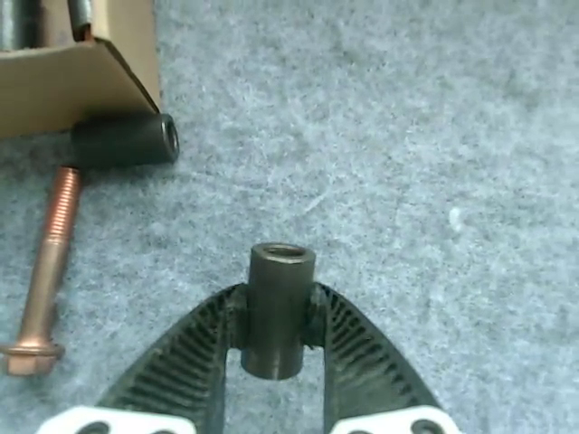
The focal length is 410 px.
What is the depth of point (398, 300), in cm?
15.2
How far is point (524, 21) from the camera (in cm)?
17.5
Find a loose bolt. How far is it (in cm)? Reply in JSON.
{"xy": [44, 272], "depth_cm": 14.5}
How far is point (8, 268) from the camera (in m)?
0.154
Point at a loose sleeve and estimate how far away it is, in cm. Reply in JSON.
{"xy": [125, 139], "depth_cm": 14.8}
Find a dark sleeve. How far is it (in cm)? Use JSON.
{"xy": [279, 303], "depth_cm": 11.0}
